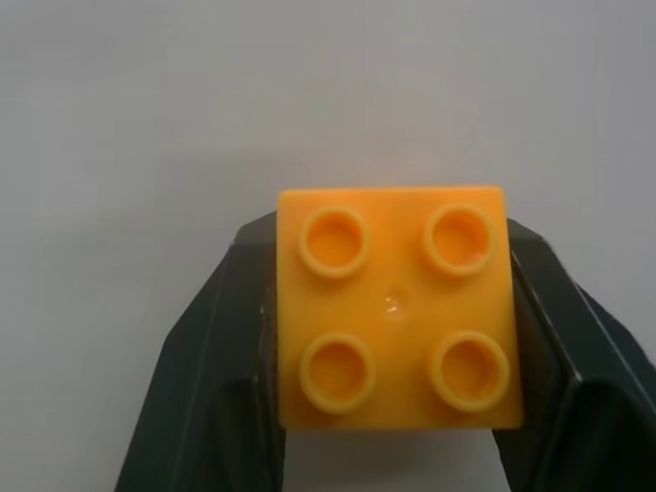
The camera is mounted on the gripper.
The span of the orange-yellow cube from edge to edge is 33 mm.
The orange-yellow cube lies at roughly 69 mm from the camera.
